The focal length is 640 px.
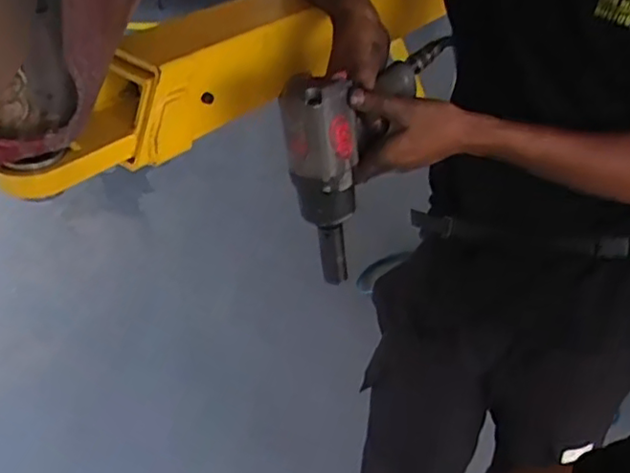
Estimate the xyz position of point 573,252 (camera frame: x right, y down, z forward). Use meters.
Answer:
(0.302, 0.018, 0.742)

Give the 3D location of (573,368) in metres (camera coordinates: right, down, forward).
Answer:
(0.333, 0.169, 0.819)

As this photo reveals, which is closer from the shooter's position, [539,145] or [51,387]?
[539,145]

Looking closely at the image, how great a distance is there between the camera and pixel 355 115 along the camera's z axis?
65.5 centimetres

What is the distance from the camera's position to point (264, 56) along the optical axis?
2.474 feet

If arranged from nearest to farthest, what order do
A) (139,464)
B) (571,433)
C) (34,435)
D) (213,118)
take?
1. (213,118)
2. (571,433)
3. (34,435)
4. (139,464)

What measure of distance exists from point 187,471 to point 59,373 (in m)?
0.593

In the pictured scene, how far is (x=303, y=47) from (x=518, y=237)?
13.76 inches

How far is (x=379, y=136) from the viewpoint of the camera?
0.679 meters

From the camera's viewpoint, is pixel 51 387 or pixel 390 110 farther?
pixel 51 387

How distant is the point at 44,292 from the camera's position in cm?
212.2

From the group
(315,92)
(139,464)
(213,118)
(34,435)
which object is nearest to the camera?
(315,92)

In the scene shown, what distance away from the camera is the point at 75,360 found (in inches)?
85.32

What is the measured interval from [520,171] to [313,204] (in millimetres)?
233

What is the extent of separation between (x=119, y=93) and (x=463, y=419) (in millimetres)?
754

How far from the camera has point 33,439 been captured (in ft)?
6.547

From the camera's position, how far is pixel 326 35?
2.372 ft

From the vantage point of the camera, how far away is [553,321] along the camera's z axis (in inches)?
31.08

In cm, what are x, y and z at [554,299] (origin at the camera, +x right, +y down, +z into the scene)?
(29.3, 7.7, 77.6)

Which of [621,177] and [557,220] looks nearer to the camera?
[621,177]

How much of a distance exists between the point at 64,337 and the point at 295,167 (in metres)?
1.737

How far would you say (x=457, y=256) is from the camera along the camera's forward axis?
82.1cm

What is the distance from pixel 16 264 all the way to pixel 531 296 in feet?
5.830
